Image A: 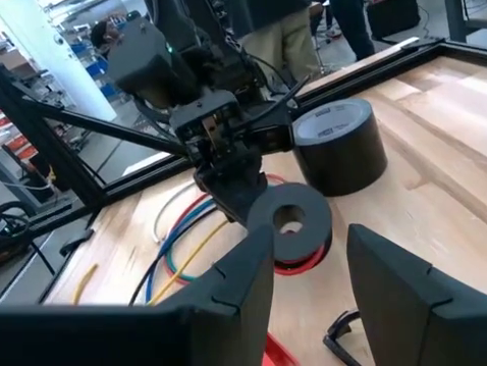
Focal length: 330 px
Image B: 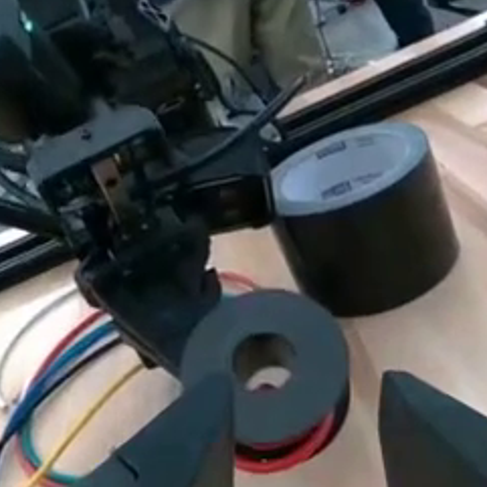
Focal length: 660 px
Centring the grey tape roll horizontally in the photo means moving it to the left.
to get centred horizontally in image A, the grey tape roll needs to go left.
